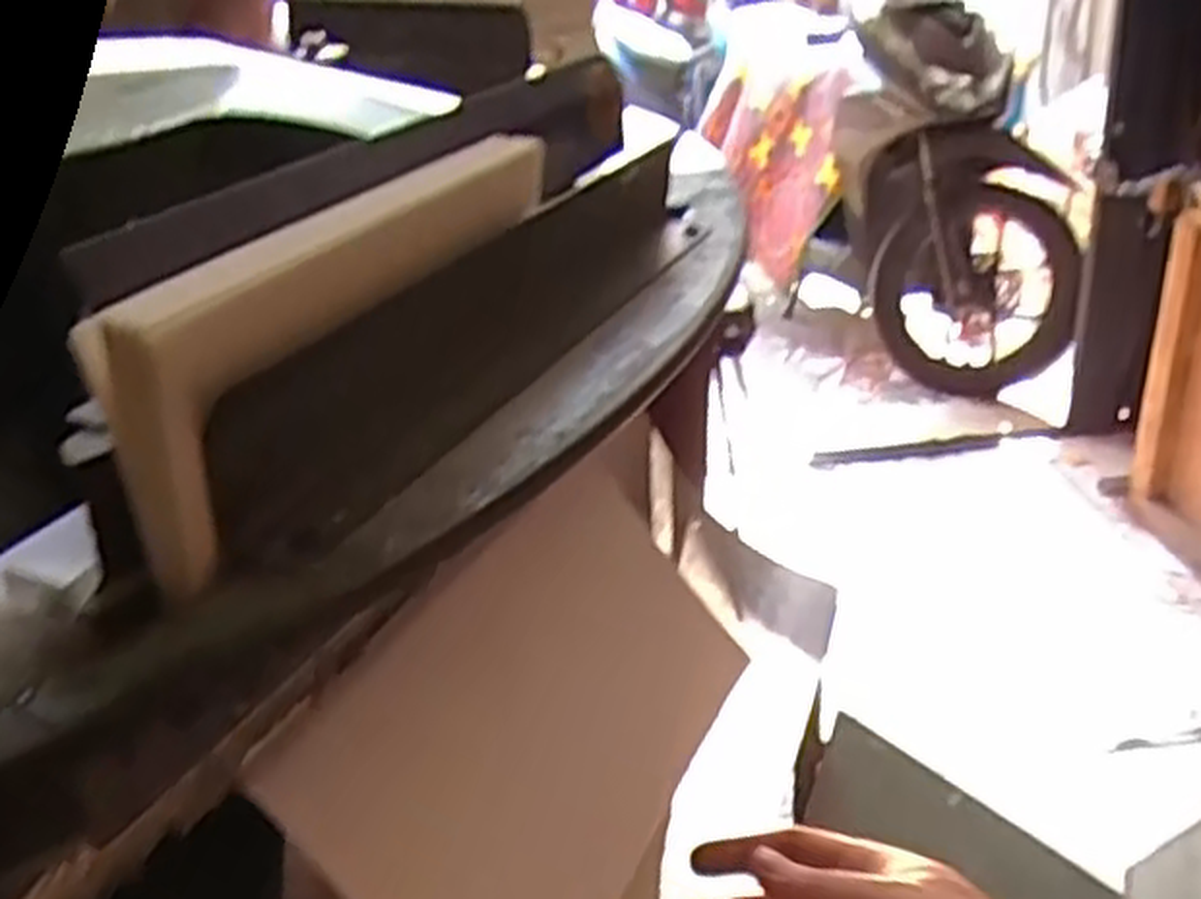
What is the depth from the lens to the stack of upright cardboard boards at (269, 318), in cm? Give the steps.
Edges: (542, 141), (157, 583)
Actual span across the line of sight: about 20.2 cm
Span in the image = sqrt((542 - 157)^2 + (583 - 141)^2) = 586 px
Focal length: about 1110 px
Depth = focal length * actual span / span in the image = 1110 * 20.2 / 586 = 38.3 cm
